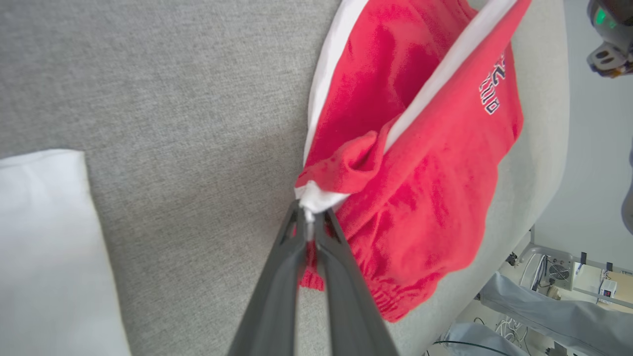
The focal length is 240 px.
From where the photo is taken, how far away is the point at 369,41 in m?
0.18

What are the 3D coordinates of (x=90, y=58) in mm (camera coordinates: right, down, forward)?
(-110, -56, 112)

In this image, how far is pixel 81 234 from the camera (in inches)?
4.17

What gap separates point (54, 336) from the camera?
0.10 metres

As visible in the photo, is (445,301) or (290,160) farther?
(445,301)

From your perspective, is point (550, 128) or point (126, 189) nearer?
point (126, 189)

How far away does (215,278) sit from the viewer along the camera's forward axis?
143 mm

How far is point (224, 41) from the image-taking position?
143mm

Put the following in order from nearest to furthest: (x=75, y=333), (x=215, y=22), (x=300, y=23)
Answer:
(x=75, y=333)
(x=215, y=22)
(x=300, y=23)

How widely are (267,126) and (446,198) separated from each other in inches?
6.00

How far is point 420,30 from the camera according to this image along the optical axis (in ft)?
0.66

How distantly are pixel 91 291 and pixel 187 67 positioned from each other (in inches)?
4.71

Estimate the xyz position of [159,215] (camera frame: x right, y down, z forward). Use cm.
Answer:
(-8.3, 2.2, 12.8)

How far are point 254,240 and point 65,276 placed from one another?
3.50 inches

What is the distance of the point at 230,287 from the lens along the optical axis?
147 millimetres

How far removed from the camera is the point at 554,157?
464mm

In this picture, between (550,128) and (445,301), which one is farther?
(550,128)

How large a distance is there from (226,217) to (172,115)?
0.06 metres

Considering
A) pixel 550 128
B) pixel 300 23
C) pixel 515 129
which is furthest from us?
pixel 550 128

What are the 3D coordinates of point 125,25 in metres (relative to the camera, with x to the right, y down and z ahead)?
(-0.098, -0.075, 0.119)

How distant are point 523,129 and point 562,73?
0.25 m

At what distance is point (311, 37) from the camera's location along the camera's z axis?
0.17 meters

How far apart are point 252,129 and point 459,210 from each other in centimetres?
17.7
